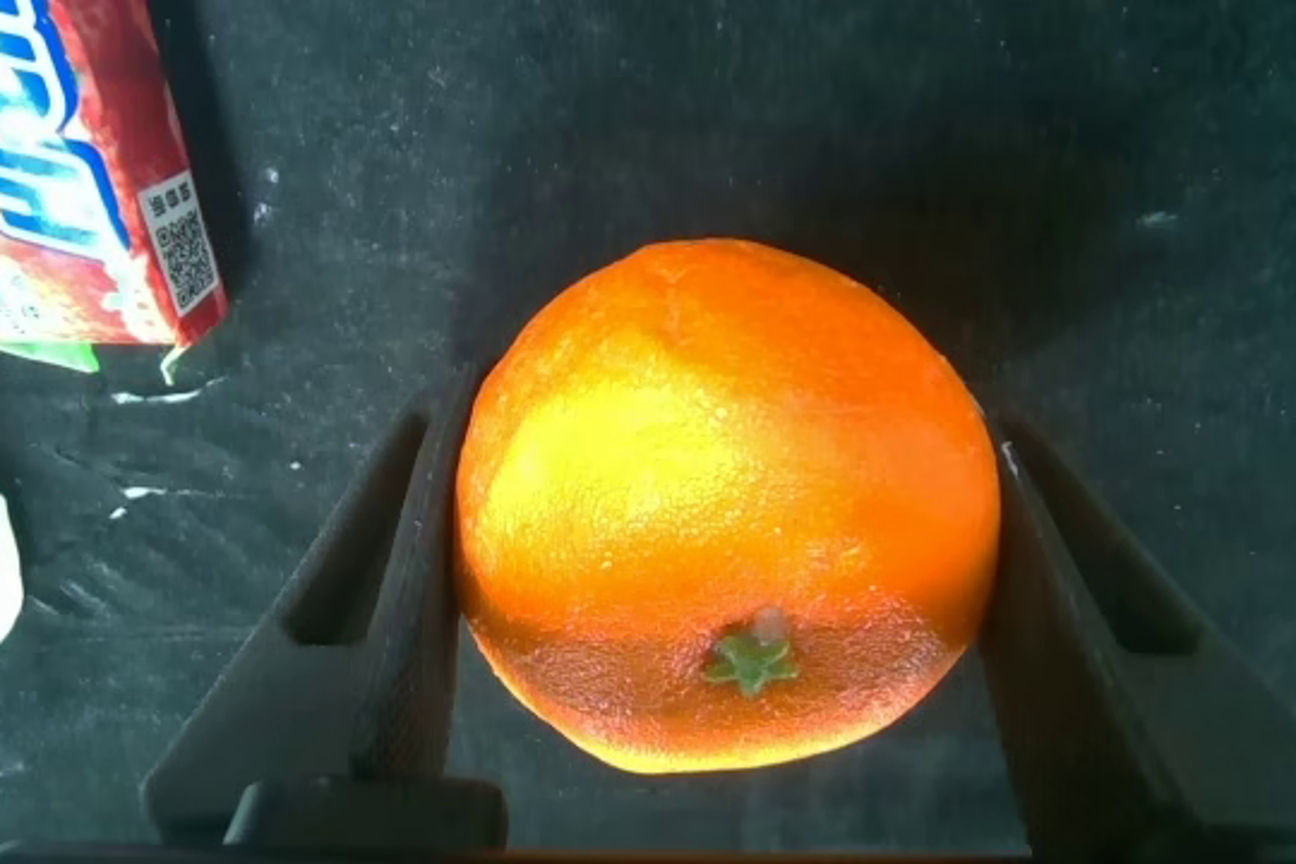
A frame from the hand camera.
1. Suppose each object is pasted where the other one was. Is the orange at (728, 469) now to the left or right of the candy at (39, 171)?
left
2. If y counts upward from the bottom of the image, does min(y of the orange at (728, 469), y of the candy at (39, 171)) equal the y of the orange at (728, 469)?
yes
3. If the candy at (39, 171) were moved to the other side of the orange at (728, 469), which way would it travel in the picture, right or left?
right
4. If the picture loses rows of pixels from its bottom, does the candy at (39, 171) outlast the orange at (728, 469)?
yes
